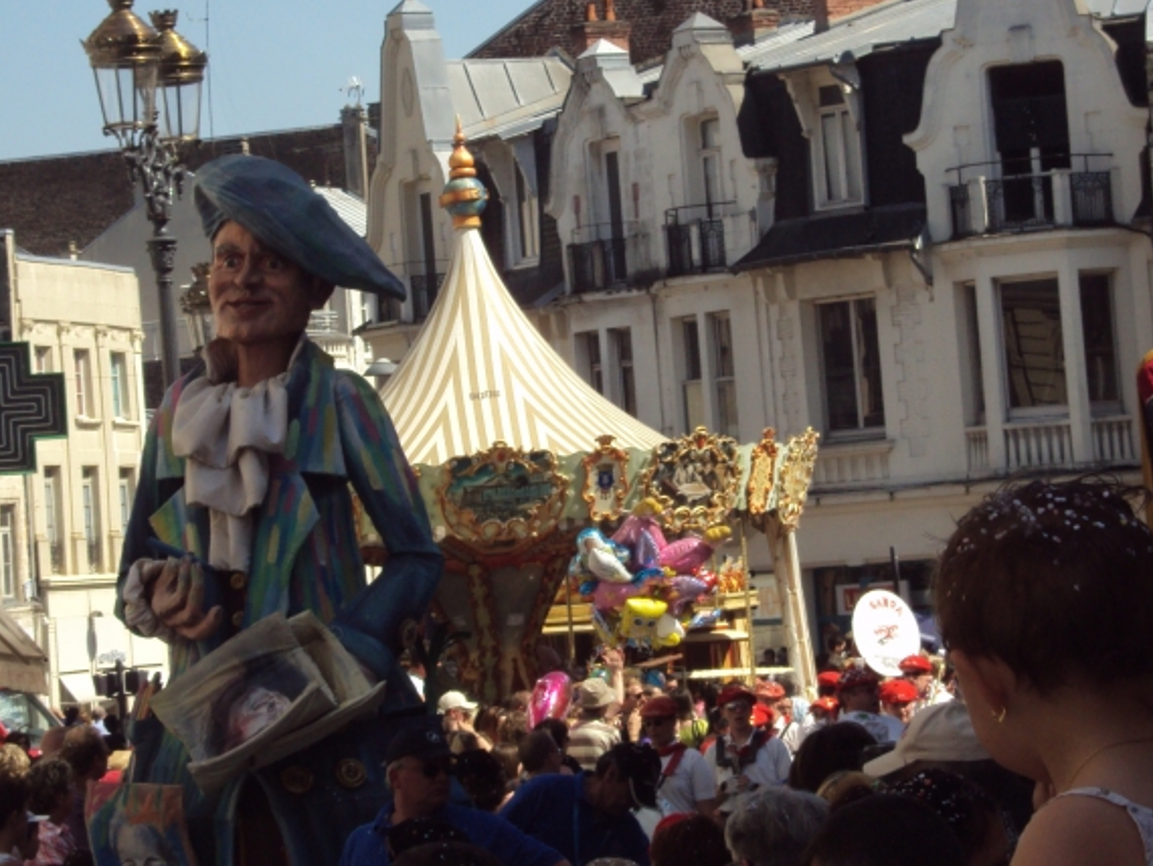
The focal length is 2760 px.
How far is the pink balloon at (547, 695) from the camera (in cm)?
1834.4
